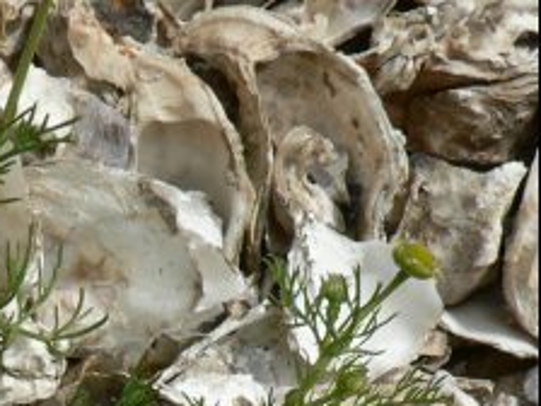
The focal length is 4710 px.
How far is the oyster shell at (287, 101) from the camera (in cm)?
99.6
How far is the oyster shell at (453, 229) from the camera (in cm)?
99.4
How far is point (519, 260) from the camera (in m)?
0.989
